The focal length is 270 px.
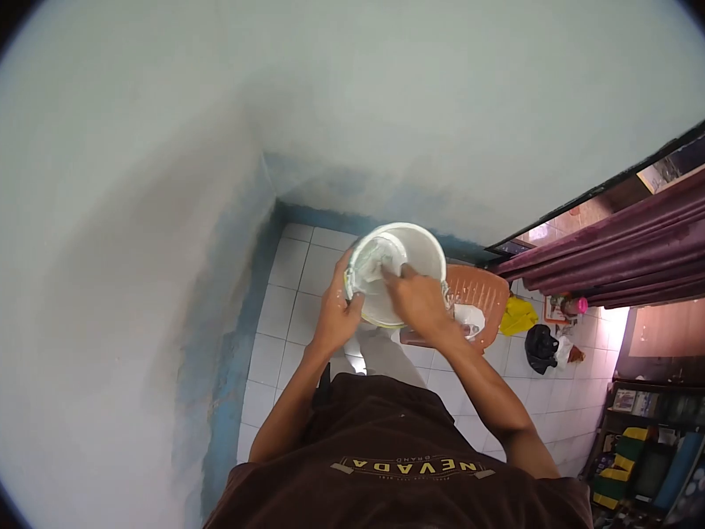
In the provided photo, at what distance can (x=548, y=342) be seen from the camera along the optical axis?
57.53 inches

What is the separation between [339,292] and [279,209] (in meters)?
1.054

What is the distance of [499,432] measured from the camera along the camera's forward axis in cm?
33.4

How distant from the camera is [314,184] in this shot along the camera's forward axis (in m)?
1.107

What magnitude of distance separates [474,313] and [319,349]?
0.978 metres

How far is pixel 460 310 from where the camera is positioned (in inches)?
46.16

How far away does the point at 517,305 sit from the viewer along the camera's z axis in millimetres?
1451

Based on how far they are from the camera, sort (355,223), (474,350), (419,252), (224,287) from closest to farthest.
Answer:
(474,350)
(419,252)
(224,287)
(355,223)

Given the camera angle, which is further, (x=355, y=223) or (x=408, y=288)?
(x=355, y=223)

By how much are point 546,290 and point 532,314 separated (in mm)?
255

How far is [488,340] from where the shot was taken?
114.6cm

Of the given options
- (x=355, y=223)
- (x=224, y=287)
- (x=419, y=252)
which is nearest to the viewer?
(x=419, y=252)

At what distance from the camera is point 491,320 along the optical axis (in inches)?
46.30

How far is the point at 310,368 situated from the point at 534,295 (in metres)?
1.836

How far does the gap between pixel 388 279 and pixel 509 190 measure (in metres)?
0.660

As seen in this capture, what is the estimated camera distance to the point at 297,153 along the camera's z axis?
0.899 meters

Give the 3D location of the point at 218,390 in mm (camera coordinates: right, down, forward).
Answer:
(-543, 501, 909)

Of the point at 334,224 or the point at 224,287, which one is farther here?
the point at 334,224

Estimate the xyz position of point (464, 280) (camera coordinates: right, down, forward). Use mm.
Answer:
(523, 75, 1192)

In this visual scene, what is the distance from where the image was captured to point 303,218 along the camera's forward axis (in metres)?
1.512

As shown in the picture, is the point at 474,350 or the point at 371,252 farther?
the point at 371,252

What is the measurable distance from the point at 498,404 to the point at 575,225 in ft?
7.914

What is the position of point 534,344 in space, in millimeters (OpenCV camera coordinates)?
(1225, 529, 1469)
